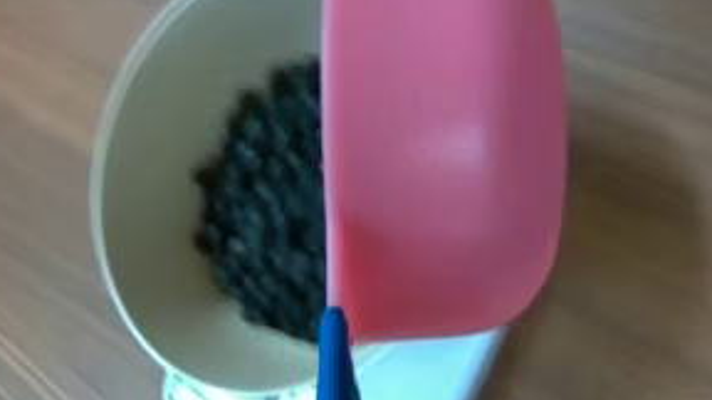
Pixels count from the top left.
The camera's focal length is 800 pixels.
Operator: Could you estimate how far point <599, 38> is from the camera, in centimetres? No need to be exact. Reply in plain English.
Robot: Looking through the camera, point <599, 38> is about 34 centimetres away.
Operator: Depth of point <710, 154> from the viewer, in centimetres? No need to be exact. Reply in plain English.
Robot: In this image, the depth of point <710, 154> is roughly 31 centimetres.
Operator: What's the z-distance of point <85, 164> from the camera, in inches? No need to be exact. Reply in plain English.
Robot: From the lens, point <85, 164> is about 20 inches away.
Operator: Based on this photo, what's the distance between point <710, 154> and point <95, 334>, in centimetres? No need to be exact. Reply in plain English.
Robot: The segment joining point <710, 154> and point <95, 334> has a length of 35 centimetres.
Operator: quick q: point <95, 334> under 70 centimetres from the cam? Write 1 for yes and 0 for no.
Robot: 1
